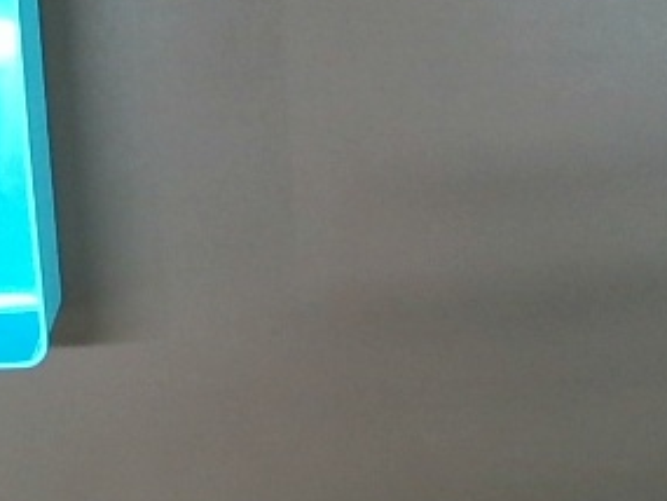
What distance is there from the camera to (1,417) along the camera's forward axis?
626 millimetres

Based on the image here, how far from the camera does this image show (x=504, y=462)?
67.5cm

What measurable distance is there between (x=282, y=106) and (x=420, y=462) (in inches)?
10.72

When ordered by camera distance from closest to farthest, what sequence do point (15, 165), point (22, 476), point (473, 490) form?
point (15, 165) < point (22, 476) < point (473, 490)

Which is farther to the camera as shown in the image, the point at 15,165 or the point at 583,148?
the point at 583,148

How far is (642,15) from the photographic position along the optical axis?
2.068ft

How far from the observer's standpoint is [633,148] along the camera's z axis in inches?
25.42

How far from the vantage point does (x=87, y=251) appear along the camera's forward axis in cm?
61.3

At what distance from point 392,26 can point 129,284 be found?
249 millimetres

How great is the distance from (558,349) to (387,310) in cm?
12.4

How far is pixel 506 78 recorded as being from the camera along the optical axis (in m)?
0.627

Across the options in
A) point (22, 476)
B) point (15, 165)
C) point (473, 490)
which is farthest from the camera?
point (473, 490)

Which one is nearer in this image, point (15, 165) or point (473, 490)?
point (15, 165)

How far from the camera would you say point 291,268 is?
632 millimetres

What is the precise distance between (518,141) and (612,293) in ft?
0.415

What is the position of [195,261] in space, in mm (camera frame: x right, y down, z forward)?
(-96, 7, 623)

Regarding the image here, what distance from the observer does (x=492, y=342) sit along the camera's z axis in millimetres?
658

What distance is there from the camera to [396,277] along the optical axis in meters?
0.642

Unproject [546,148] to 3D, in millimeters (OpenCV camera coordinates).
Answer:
(142, -69, 639)

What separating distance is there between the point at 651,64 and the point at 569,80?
0.055 meters

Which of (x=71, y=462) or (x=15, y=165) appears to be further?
(x=71, y=462)

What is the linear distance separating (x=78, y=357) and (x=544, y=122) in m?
0.358

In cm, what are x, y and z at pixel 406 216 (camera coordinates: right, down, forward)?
(4.8, -2.3, 63.5)
